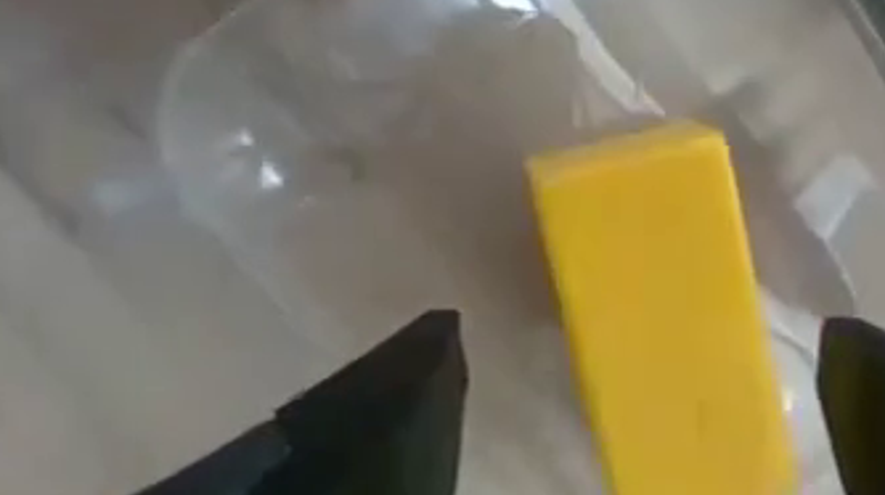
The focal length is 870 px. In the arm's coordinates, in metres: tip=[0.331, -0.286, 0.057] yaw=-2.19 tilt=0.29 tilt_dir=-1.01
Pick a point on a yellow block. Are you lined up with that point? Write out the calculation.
Yellow block: pixel (639, 210)
Spot straight below the gripper: (625, 319)
Offset right in the image ~ 0.001 m
Offset up in the image ~ 0.016 m
Image right, in the arm's axes = (cos(yaw), sin(yaw)) = (cos(-2.19), sin(-2.19)) = (-0.580, -0.814)
Image up, in the arm's axes = (-sin(yaw), cos(yaw)) = (0.814, -0.580)
Move = offset right * image right + offset up * image up = 0.001 * (-0.580, -0.814) + 0.016 * (0.814, -0.580) = (0.012, -0.010) m
New position = tip + move = (0.331, -0.286) + (0.012, -0.010) = (0.343, -0.296) m
Distance to move = sqrt(0.012**2 + (-0.010)**2) = 0.016 m
Lined up (within 0.02 m)? 0.016 < 0.02, so yes
